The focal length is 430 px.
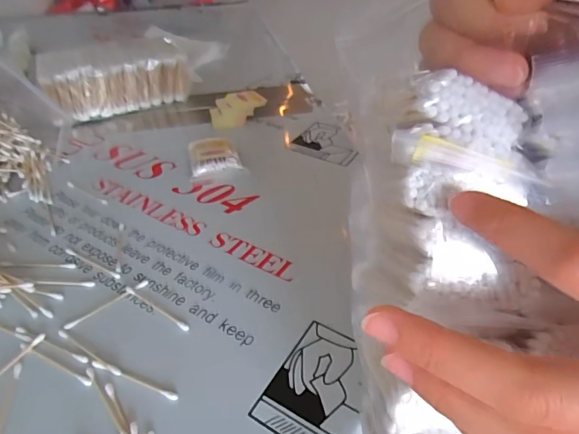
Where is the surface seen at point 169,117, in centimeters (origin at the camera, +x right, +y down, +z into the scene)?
(-18.7, -15.5, 67.2)

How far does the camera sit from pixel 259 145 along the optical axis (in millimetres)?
561

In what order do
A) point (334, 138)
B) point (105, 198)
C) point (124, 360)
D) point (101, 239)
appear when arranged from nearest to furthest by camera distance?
point (124, 360)
point (101, 239)
point (105, 198)
point (334, 138)

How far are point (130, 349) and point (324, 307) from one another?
15.1 cm

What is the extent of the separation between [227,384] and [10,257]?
0.255m

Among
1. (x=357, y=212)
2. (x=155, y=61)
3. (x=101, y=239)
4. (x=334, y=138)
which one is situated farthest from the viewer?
(x=155, y=61)

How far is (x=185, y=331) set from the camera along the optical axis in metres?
0.333

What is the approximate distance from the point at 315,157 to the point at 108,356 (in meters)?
0.335

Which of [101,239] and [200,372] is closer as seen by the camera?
[200,372]

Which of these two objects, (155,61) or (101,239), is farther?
(155,61)

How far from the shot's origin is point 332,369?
0.305 metres

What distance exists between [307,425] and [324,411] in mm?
15

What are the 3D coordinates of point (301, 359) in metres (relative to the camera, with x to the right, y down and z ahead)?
(0.008, 0.103, 0.312)

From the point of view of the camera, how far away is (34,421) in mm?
278

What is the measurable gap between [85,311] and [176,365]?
99mm

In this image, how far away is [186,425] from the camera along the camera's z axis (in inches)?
10.76

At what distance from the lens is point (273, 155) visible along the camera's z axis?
0.550 m

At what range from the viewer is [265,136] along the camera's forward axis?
1.951ft

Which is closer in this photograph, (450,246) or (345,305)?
(450,246)

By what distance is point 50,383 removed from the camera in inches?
11.72

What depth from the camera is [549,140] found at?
0.174 m

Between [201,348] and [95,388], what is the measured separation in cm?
7.4

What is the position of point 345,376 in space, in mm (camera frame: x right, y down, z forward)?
(39, 112, 300)
